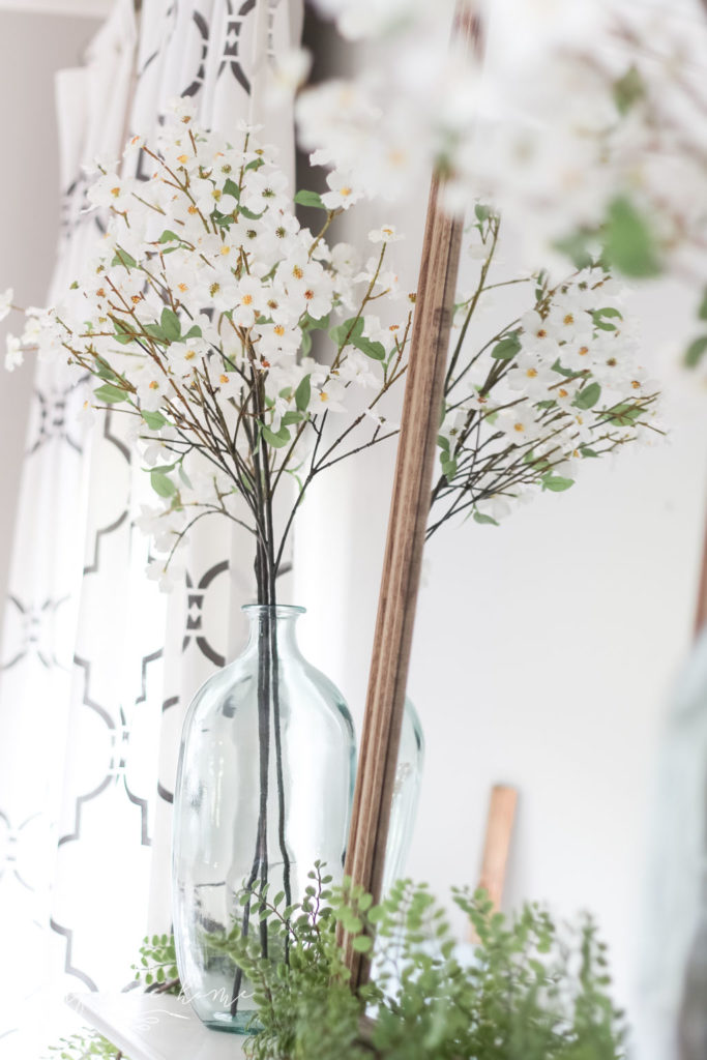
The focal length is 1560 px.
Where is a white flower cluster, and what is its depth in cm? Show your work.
Location: (221, 324)
Opposite edges: (178, 104), (259, 528)
Size in the image = √((259 - 178)² + (528 - 104)²) = 432 px
True size ≈ 42.1 cm
Distance = focal length · true size / size in the image = 1560 · 42.1 / 432 = 152.0 cm
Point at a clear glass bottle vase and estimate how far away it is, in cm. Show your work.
Location: (265, 801)
Opposite edges: (205, 1021), (303, 611)
Size in the image = √((303 - 205)² + (1021 - 611)²) = 422 px
True size ≈ 40.5 cm
Distance = focal length · true size / size in the image = 1560 · 40.5 / 422 = 149.7 cm
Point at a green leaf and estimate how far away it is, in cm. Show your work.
Location: (629, 239)
Opposite edges: (614, 200), (644, 275)
Size in the image = √((644 - 614)² + (275 - 200)²) = 81 px
True size ≈ 4.9 cm
Distance = focal length · true size / size in the image = 1560 · 4.9 / 81 = 94.4 cm
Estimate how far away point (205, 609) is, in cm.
193.5
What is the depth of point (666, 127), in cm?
102.1
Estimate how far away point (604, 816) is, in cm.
121.8
